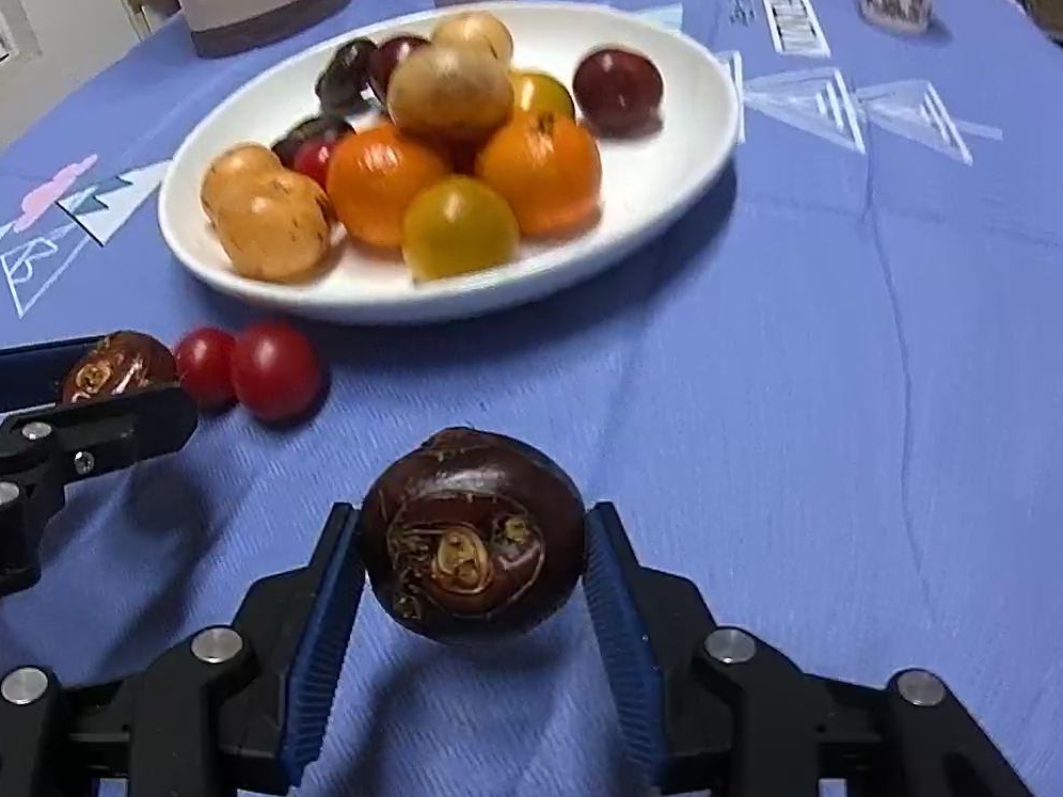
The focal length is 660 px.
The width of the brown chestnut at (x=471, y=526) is 3.9 cm.
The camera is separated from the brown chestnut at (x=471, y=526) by 10.7 cm.
